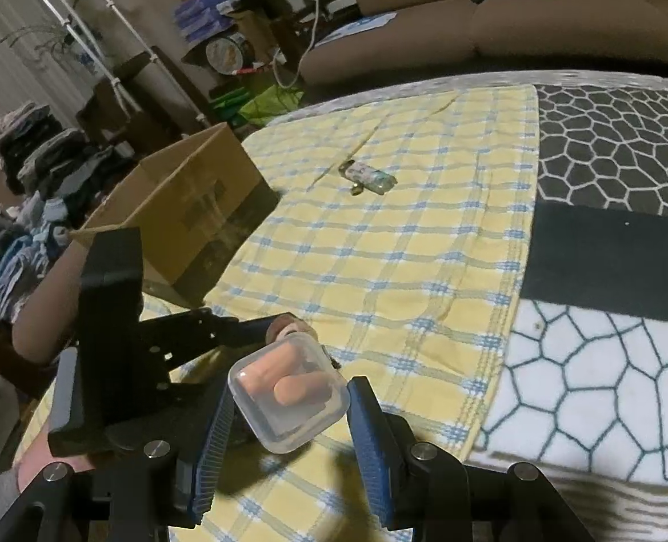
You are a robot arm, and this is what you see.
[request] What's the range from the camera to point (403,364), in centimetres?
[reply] 20.0cm
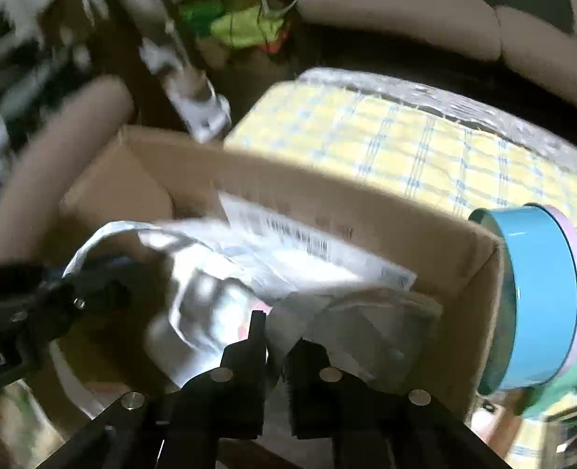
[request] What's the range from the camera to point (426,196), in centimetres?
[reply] 22.8cm
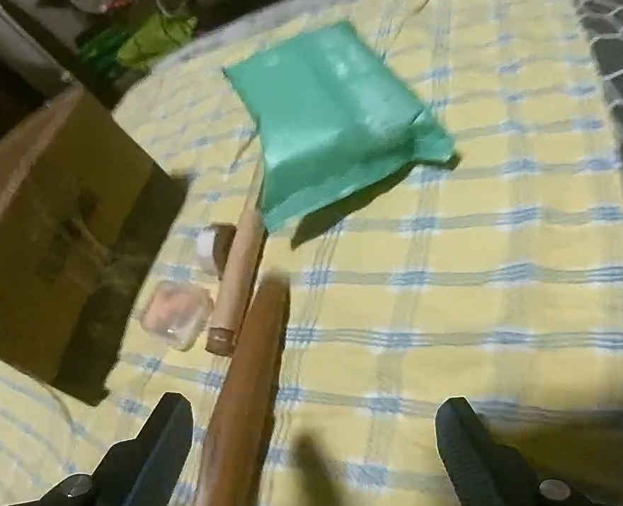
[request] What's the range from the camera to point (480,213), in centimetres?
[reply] 18.6cm
